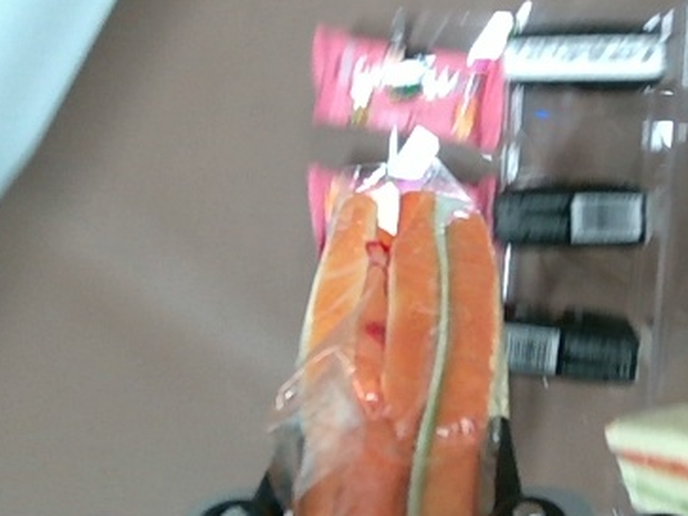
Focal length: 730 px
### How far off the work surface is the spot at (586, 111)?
About 0.0 inches.

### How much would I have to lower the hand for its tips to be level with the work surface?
About 13.9 inches.

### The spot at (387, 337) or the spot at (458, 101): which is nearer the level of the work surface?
The spot at (458, 101).

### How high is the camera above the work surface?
About 19.5 inches.

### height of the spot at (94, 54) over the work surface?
About 0.0 inches.

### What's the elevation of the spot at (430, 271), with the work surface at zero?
About 13.4 inches.

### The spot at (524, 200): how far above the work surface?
About 5.7 inches.

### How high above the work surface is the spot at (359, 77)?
About 2.7 inches.

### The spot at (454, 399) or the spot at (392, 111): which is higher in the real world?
The spot at (454, 399).

